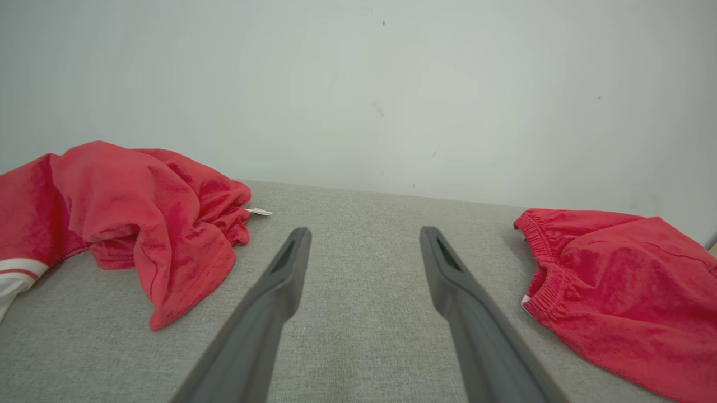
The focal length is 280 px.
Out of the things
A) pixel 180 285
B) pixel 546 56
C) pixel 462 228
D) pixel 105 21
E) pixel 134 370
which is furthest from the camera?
pixel 546 56

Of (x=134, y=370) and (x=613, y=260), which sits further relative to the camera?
(x=613, y=260)

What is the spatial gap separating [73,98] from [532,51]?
3.117 feet

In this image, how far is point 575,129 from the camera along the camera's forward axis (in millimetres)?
688

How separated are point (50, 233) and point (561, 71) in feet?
2.87

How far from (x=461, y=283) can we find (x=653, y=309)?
0.27m

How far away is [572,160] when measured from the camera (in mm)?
733

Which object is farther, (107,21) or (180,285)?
(107,21)

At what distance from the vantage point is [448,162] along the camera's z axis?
0.69m

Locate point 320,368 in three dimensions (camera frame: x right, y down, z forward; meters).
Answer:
(-0.023, 0.108, 0.169)

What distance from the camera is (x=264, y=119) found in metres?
0.58

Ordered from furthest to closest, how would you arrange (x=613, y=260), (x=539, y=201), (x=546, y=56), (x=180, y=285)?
1. (x=539, y=201)
2. (x=546, y=56)
3. (x=613, y=260)
4. (x=180, y=285)

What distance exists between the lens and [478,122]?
645 millimetres

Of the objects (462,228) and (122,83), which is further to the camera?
(122,83)

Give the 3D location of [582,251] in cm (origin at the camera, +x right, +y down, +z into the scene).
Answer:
(20.2, 5.2, 24.3)

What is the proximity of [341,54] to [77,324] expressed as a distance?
1.769 feet

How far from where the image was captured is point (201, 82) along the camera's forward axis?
53.2cm

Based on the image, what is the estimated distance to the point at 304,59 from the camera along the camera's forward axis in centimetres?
53.6

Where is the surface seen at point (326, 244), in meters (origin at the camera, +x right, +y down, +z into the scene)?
(-0.031, 0.050, 0.271)

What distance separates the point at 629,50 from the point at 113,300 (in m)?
1.00

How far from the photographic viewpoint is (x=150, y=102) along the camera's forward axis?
53.7 centimetres

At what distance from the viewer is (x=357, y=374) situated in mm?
168

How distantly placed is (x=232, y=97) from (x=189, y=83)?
8.3cm
